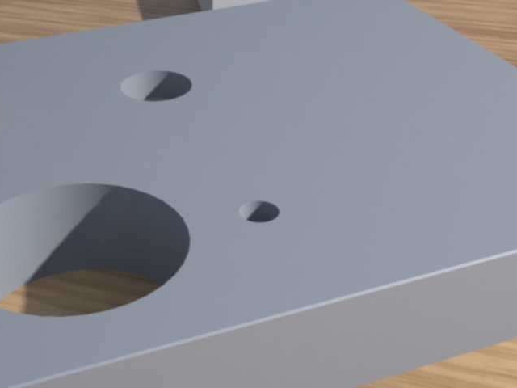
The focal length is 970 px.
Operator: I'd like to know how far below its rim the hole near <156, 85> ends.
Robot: 1 centimetre
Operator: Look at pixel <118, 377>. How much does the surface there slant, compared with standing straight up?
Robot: 0°
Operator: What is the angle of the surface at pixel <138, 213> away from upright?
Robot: 0°
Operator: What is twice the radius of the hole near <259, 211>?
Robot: 1 centimetre
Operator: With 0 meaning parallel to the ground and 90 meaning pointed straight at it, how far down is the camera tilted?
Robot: 32°
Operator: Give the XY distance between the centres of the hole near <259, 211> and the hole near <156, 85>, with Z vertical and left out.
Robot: 8 centimetres
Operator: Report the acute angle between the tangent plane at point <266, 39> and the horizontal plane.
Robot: 0°
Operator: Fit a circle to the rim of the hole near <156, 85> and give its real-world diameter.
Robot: 2 centimetres
